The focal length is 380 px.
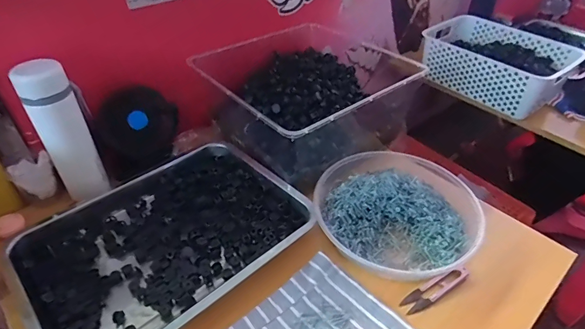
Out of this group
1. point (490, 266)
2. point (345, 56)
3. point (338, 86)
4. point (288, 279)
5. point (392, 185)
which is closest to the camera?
point (288, 279)

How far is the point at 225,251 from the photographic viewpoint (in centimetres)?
50.7

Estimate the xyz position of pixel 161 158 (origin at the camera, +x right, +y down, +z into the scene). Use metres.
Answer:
(-0.217, -0.010, 0.629)

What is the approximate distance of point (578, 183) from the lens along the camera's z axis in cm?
108.1

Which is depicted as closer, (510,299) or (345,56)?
(510,299)

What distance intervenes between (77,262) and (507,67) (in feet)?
2.770

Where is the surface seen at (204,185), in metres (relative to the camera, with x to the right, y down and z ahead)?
(-0.136, 0.033, 0.587)

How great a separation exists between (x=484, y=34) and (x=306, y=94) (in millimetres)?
618

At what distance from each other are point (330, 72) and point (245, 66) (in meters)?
0.174

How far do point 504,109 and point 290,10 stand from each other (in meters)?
0.512

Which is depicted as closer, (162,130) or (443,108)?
(162,130)

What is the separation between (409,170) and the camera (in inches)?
23.99

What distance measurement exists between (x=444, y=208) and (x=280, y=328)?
28.4 cm

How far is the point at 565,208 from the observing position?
3.927 ft

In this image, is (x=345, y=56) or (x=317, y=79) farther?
(x=345, y=56)

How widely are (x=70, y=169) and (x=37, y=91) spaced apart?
12.5 cm

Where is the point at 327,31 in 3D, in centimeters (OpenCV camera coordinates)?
(7.6, -28.6, 81.6)

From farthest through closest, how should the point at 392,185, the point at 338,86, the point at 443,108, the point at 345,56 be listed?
the point at 443,108 → the point at 345,56 → the point at 338,86 → the point at 392,185

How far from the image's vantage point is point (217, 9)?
0.667 meters

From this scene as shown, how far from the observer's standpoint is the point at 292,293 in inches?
18.28

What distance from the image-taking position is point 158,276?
18.74 inches

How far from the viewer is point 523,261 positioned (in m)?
0.558

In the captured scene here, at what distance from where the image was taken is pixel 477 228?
20.56 inches
